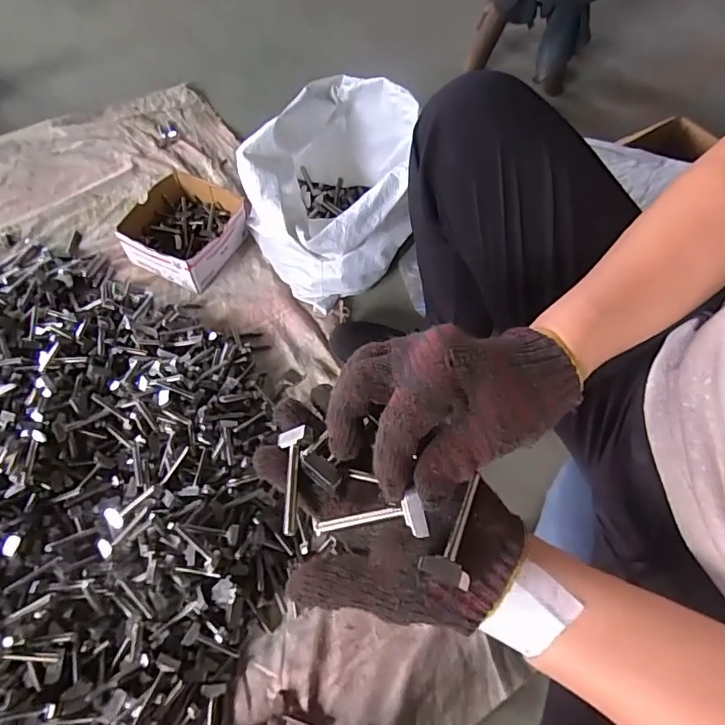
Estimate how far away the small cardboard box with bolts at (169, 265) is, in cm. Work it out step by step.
Opposite edges: (135, 205), (234, 254)
Physical size: about 17.2 cm
Size in pixels = sqrt((234 - 135)^2 + (254 - 205)^2) = 110 px
Focal length: about 490 px
Distance from the camera = focal length * physical size / size in pixels = 490 * 17.2 / 110 = 76.6 cm
